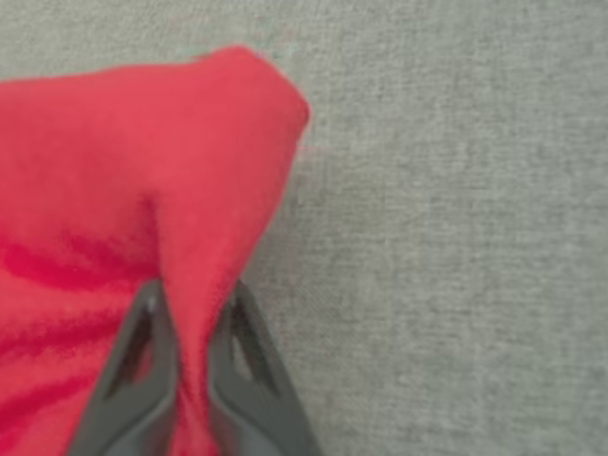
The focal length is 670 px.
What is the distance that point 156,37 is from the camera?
0.202m

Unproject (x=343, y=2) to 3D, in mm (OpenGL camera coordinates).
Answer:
(11, 63, -194)

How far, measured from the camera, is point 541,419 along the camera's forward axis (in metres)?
0.116

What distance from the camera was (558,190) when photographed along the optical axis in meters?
0.141

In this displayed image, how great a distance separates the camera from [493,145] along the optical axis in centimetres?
15.1

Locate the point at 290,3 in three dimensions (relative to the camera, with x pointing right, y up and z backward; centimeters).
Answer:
(-0.4, 6.5, -20.0)

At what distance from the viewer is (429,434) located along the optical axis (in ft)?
0.383

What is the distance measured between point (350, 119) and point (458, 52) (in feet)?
0.103

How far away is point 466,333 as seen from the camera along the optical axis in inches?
4.96

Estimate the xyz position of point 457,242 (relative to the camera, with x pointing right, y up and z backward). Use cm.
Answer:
(2.9, -0.3, -13.8)

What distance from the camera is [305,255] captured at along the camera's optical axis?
0.463 feet

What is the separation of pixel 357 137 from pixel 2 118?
7.9 centimetres

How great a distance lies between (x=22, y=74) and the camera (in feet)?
0.667

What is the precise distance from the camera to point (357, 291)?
0.441 ft

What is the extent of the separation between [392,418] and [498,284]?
32mm

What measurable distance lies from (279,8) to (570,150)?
0.093 m
